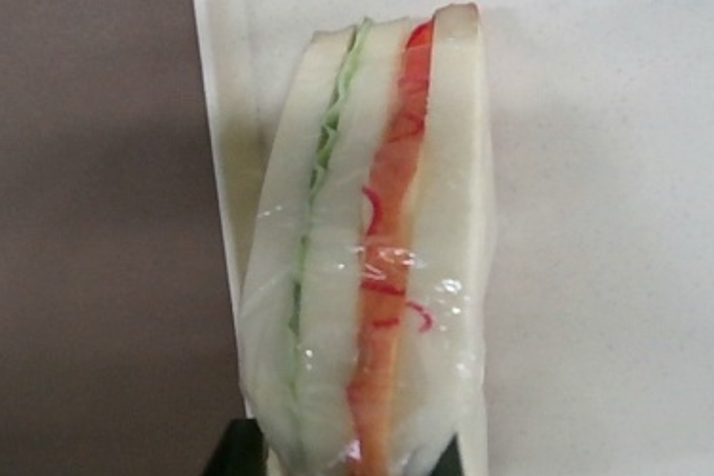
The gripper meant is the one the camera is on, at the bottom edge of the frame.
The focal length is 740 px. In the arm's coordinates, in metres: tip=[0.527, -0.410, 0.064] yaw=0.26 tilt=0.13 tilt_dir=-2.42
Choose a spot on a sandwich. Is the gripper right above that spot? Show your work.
Sandwich: pixel (366, 326)
Spot straight below the gripper: (344, 457)
Offset right in the picture: about 0.008 m
Offset up in the picture: about 0.039 m
Picture right, in the arm's axes = (cos(yaw), sin(yaw)) = (cos(0.26), sin(0.26)) = (0.966, 0.257)
Picture up, in the arm's axes = (-sin(yaw), cos(yaw)) = (-0.257, 0.966)
Move = offset right * picture right + offset up * picture up = 0.008 * (0.966, 0.257) + 0.039 * (-0.257, 0.966) = (-0.002, 0.040) m
Target = tip + move = (0.527, -0.410) + (-0.002, 0.040) = (0.525, -0.370) m
Length of the move = sqrt((-0.002)^2 + 0.040^2) = 0.040 m
Lined up (within 0.02 m)? 0.040 >= 0.02, so no
